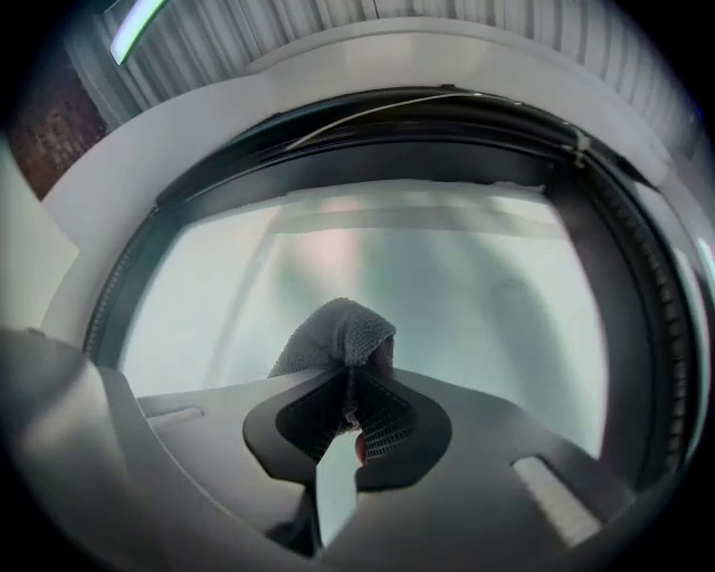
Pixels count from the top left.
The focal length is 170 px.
As the crow flies, the surface at (343,143) to the surface at (488,188) is 20.0 cm.
The direct distance between the surface at (428,245) and the cloth at (340,334) works out to 11.9 cm.
Along the camera's viewing axis, the cloth at (340,334) is 10.7 cm out.
The distance from the camera to the surface at (368,343) is 10.1 cm.
